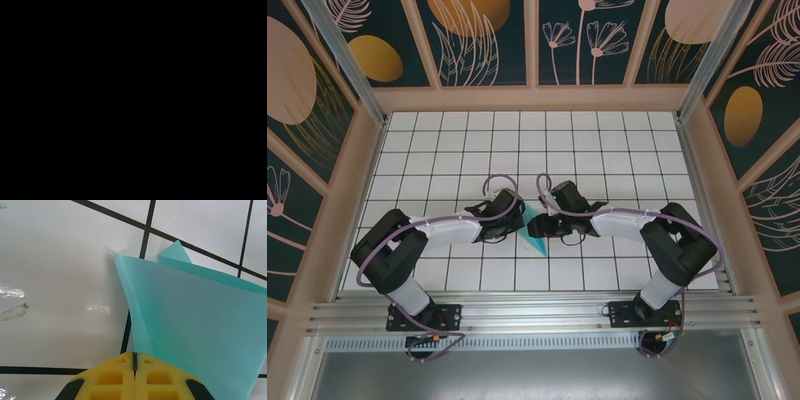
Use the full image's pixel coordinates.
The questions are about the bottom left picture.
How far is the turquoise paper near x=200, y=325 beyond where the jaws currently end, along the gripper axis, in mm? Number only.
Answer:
40
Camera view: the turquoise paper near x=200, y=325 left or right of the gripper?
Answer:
right
